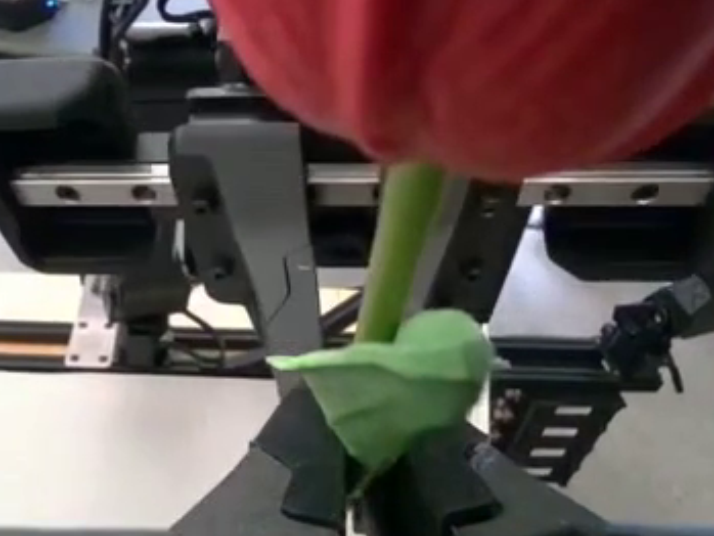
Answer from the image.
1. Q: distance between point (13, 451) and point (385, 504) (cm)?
64.0 cm
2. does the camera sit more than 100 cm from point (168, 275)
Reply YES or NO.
NO
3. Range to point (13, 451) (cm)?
60.5 cm
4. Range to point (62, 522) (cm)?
56.3 cm
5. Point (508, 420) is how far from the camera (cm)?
87.3 cm
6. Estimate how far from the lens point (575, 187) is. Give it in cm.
15.5 cm
